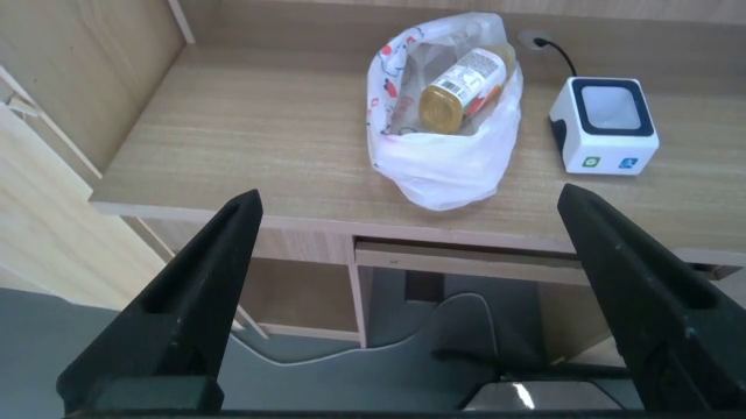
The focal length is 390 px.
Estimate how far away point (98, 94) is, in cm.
50.2
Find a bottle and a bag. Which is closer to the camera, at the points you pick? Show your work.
Bottle: at (467, 86), depth ≈ 50.0 cm
Bag: at (444, 168), depth ≈ 41.4 cm
Comparison: 41.4 < 50.0
Closer to the camera: bag
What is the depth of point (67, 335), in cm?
112.9
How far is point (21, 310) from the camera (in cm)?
117.6
